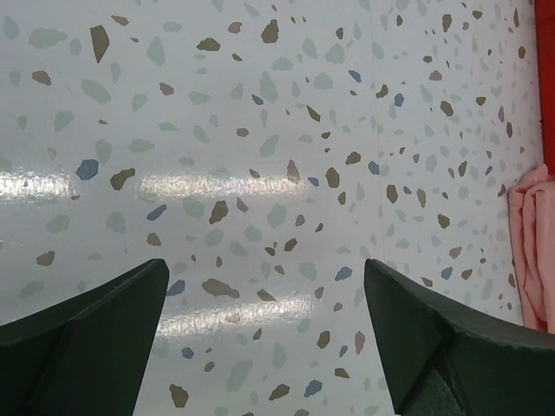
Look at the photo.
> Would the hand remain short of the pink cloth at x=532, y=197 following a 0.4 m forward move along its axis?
No.
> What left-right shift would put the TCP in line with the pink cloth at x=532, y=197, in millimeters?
Right: 305 mm.
